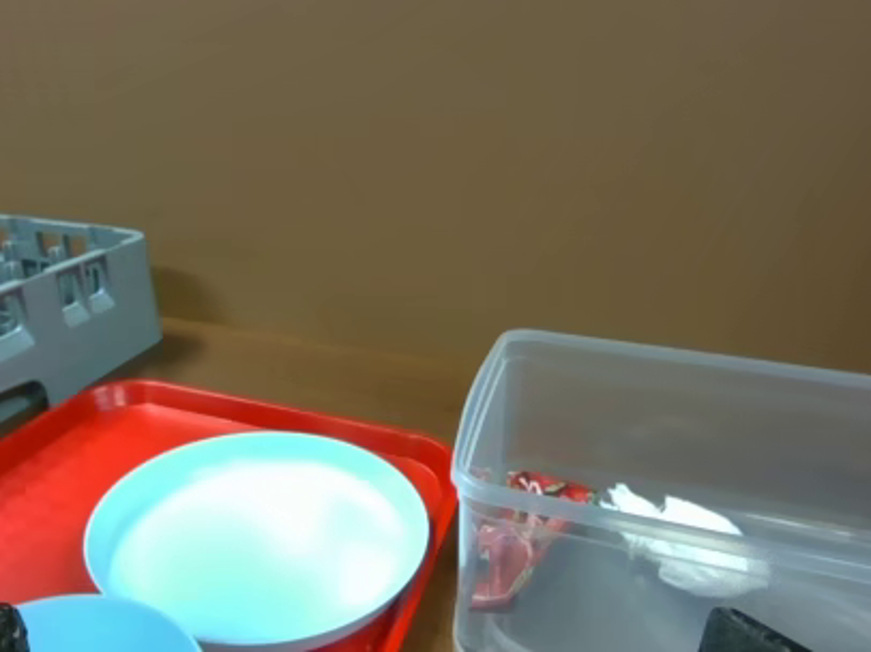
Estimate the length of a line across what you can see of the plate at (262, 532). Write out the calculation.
Real size ~ 18.1 cm
Edges: (84, 544), (425, 544)
Apparent size = 425 - 84 = 341 px
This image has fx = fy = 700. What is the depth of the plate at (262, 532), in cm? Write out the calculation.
Distance = focal length * real size / apparent size = 700 * 18.1 / 341 = 37.2 cm
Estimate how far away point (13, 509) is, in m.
0.414
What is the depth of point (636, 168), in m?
0.527
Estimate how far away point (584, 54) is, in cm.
50.8
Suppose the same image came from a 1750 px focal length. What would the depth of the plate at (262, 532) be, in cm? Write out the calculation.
Distance = focal length * real size / apparent size = 1750 * 18.1 / 341 = 92.9 cm
